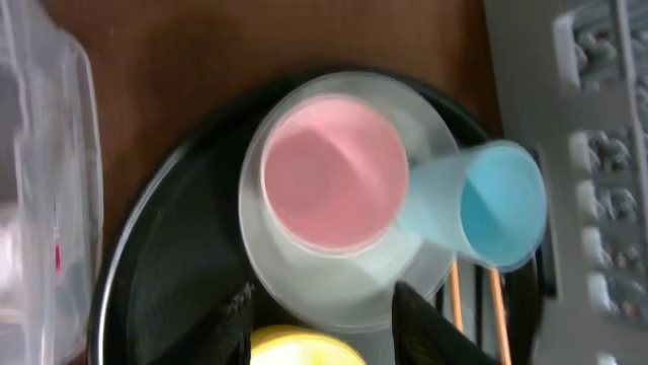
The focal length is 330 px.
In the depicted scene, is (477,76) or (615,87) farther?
(477,76)

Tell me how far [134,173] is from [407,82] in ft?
0.683

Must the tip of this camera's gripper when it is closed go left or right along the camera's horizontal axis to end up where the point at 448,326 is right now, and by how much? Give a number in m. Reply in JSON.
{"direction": "right", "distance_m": 0.026}

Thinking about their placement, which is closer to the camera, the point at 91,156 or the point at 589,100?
the point at 91,156

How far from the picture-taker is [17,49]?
0.378ft

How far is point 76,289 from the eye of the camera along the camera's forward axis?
7.37 inches

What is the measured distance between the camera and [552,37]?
273 mm

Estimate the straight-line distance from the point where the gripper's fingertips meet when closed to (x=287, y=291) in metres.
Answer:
0.143

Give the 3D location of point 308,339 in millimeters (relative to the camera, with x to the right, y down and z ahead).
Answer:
(-10, 95, 200)

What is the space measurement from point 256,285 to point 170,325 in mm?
60

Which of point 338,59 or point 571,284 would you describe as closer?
point 338,59

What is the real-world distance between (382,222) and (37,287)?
142 mm

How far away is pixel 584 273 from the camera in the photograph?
0.279 metres

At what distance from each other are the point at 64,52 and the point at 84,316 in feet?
0.505

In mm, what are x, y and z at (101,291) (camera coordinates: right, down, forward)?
(-128, 62, 187)

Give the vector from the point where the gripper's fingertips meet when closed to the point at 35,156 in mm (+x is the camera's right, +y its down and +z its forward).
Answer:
(-101, -43, 20)

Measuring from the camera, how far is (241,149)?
23.3 cm

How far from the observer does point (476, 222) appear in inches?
9.78

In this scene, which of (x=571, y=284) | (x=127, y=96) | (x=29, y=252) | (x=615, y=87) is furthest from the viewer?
(x=571, y=284)

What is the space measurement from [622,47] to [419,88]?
143mm

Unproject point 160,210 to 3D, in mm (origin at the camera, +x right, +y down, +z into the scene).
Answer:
(-106, 17, 211)

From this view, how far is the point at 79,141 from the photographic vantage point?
19.3 centimetres

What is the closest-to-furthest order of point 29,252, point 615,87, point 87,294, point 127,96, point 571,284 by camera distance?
point 29,252 → point 87,294 → point 127,96 → point 615,87 → point 571,284

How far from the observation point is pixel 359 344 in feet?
0.862

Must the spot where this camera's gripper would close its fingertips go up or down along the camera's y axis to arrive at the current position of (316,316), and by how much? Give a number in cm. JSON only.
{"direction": "down", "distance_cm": 6.2}

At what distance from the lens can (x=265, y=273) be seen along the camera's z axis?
0.221m

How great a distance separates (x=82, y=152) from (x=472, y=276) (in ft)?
1.046
